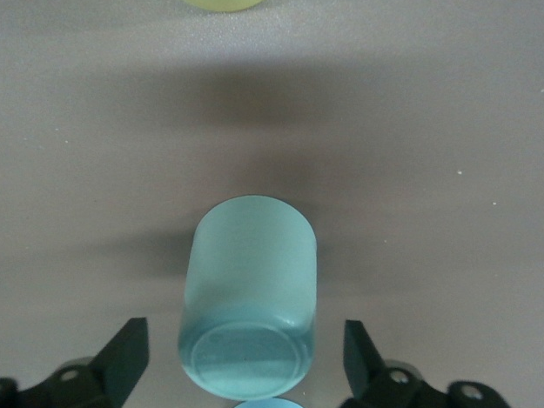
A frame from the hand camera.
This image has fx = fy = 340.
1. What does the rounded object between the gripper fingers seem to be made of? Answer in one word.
Plastic
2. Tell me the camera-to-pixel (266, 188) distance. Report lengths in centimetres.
19.4
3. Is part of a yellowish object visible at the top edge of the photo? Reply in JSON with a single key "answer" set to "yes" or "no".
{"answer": "yes"}
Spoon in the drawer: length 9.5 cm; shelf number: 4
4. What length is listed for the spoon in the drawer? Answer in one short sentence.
The spoon in the drawer is listed as 9.5 cm long.
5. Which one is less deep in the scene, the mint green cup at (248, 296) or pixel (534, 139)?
mint green cup at (248, 296)
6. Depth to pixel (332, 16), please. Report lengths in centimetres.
15.7
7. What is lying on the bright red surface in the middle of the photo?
The surface isn't bright red but grey, and a pale blue-green cup-like object is on it.
